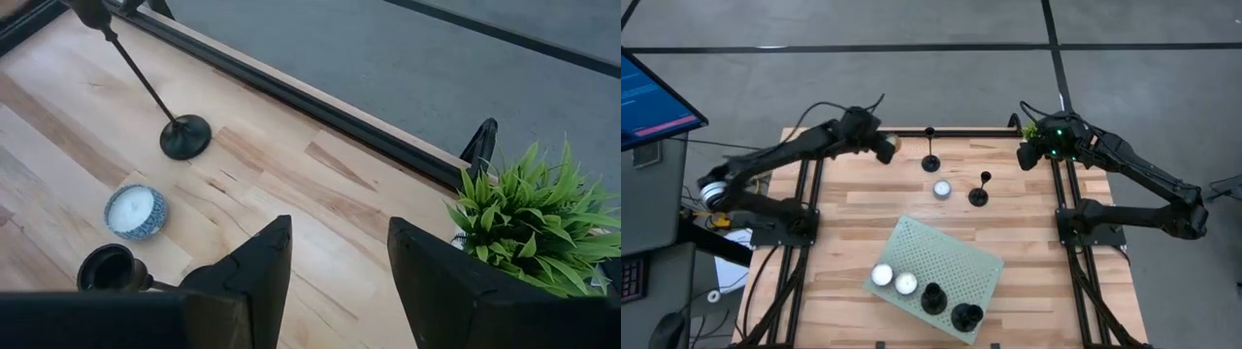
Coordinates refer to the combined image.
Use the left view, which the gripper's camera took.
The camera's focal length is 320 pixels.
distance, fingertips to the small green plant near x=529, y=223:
17.0 centimetres
